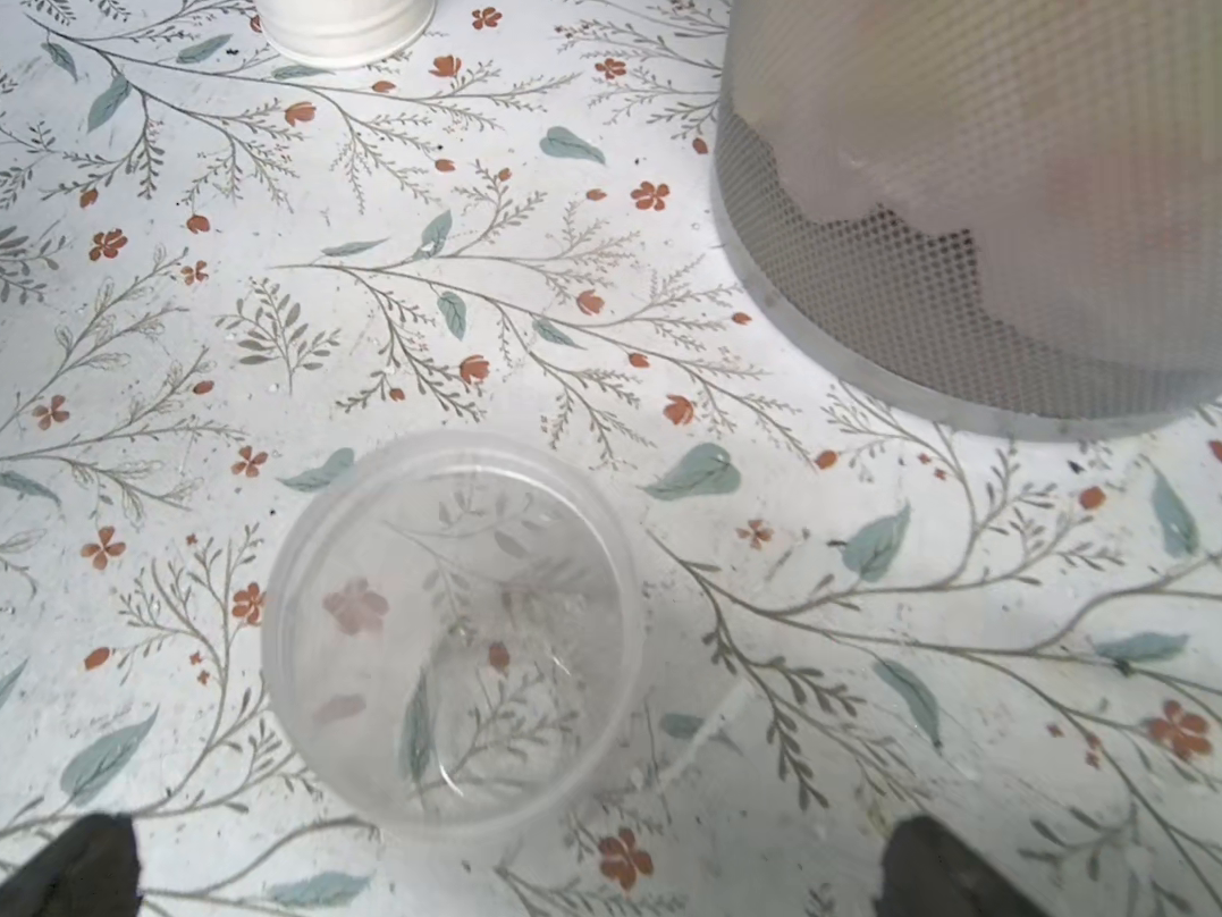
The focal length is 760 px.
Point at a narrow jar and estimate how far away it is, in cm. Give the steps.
Location: (455, 634)
Edge pixels: (274, 565), (635, 704)
Span in the image = sqrt((635 - 274)^2 + (704 - 565)^2) = 387 px
Actual span ≈ 12.4 cm
Depth = focal length * actual span / span in the image = 760 * 12.4 / 387 = 24.4 cm
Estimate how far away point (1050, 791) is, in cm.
21.3
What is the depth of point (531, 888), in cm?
20.8
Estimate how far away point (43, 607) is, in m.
0.255
